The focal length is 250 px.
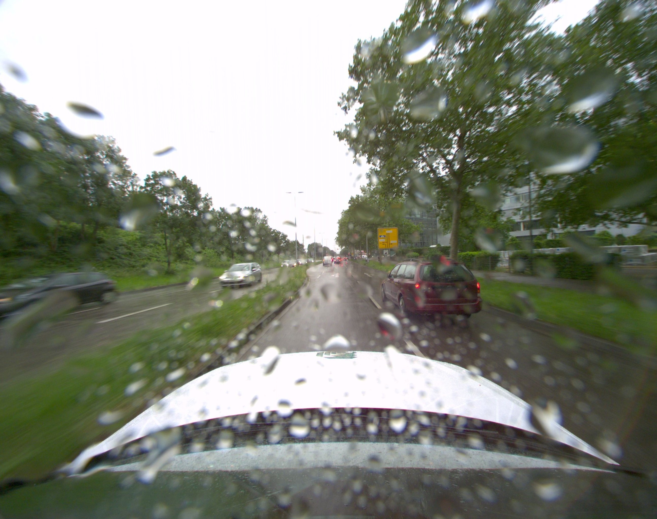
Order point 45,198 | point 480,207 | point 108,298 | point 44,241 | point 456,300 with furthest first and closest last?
point 44,241 > point 480,207 > point 45,198 > point 108,298 > point 456,300

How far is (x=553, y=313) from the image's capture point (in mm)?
5476

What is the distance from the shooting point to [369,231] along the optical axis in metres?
39.3

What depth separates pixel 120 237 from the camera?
30.2 m

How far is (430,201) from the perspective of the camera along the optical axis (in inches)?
697

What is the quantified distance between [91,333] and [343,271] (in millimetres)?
28007

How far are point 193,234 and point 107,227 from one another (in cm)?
1098

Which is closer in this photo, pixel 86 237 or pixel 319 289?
pixel 319 289

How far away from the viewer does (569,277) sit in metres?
14.7

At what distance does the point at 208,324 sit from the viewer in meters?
4.26

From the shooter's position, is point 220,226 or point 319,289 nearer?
point 319,289

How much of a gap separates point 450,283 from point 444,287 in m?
0.61

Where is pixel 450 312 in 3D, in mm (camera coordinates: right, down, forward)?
(2104, 962, 4400)

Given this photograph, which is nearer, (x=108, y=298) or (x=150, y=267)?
(x=108, y=298)

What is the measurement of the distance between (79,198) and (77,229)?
21.9 ft

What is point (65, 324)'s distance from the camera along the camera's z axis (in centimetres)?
680

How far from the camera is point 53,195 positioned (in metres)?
12.0

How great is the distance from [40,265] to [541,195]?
34.8 m

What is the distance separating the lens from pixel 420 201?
19.9 metres

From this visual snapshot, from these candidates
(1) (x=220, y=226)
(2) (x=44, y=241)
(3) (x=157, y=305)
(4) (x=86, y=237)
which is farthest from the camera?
(1) (x=220, y=226)

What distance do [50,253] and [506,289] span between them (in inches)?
1277

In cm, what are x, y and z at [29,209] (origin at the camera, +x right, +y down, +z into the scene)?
(-1398, -218, 1130)

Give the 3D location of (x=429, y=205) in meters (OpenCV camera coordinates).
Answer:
(7.73, -4.18, 19.74)
